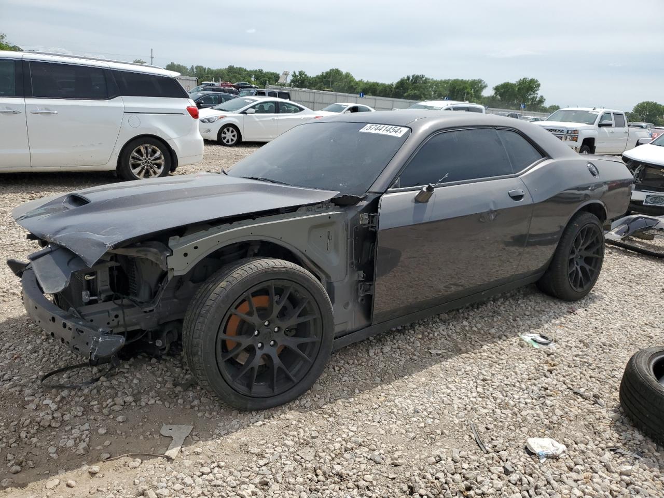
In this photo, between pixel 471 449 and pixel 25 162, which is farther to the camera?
pixel 25 162

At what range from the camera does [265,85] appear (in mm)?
65625

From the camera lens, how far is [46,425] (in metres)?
2.59

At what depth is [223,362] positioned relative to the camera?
2.61m

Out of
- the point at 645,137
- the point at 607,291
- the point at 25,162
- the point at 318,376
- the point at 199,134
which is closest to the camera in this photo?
the point at 318,376

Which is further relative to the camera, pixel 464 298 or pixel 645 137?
pixel 645 137

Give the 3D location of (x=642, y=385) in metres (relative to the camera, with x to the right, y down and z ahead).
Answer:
(1.74, 0.76, 2.87)

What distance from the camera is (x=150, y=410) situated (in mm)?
2766

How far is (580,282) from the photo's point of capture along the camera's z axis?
4.56 m

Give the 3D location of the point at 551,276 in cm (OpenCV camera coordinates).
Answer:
(189, 24, 441)

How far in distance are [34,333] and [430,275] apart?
8.85ft

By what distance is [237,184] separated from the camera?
3.18 meters

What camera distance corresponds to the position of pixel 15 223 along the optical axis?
5.69 meters

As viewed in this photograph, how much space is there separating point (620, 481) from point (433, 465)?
0.90m

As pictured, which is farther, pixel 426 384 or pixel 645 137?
pixel 645 137

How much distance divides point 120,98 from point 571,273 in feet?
21.4

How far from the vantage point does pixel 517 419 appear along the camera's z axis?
2896mm

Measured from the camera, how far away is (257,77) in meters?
78.9

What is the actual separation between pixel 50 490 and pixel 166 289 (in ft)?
3.31

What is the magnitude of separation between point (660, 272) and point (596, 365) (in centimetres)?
284

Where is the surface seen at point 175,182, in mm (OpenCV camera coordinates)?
(-1009, -425, 3291)

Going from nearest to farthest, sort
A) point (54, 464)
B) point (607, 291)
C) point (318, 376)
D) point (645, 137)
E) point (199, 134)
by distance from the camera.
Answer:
point (54, 464), point (318, 376), point (607, 291), point (199, 134), point (645, 137)

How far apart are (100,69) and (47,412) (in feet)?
20.3
